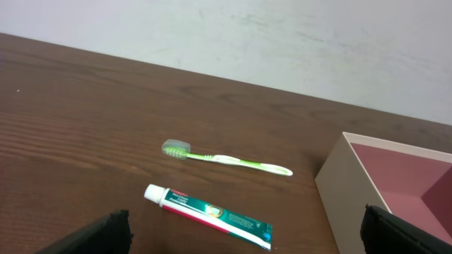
**Question:** If someone viewed this photo upside down, would the green-and-white plastic toothbrush located at (175, 149) look higher than the small white-capped toothpaste tube located at (235, 224) to them?
**Answer:** no

**Question:** Treated as a south-up map, would the small white-capped toothpaste tube located at (235, 224) lie to the north of the green-and-white plastic toothbrush located at (175, 149)?
**Answer:** yes

